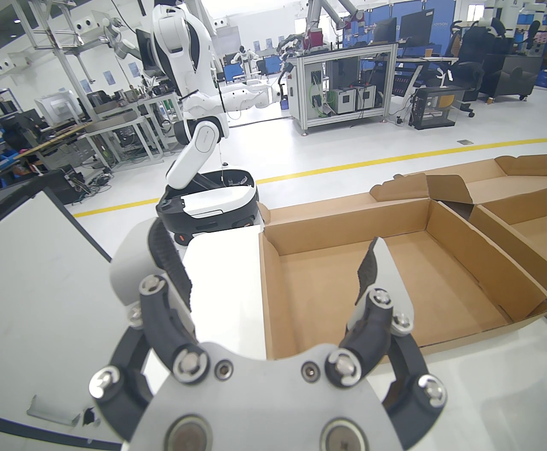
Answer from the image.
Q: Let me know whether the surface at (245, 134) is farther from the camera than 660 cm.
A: No.
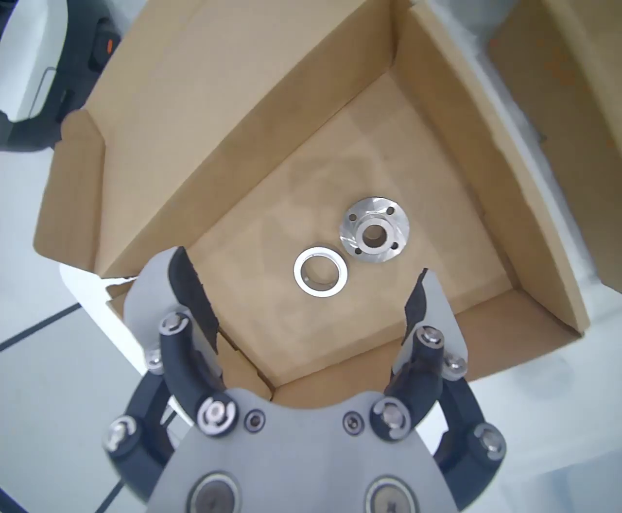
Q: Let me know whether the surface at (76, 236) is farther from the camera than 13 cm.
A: Yes.
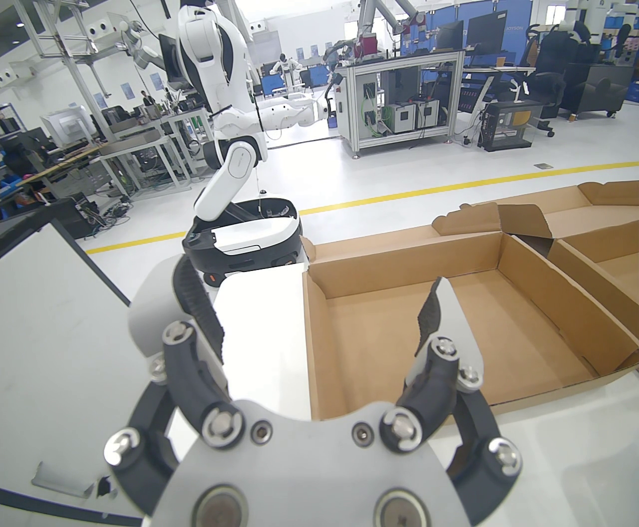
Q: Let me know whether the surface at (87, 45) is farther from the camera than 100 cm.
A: Yes.
